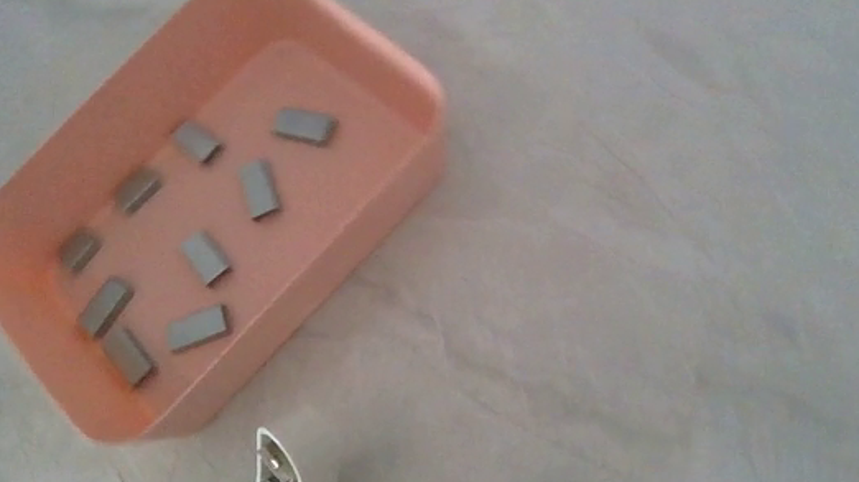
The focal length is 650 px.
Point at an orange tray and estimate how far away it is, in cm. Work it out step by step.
Location: (374, 206)
Edges: (36, 374), (372, 28)
Size in pixels = sqrt((372 - 36)^2 + (374 - 28)^2) = 482 px
Physical size ≈ 18.3 cm
Depth = focal length * physical size / size in pixels = 650 * 18.3 / 482 = 24.7 cm
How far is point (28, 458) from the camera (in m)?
0.277
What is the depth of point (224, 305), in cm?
27.4
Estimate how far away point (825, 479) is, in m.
0.209
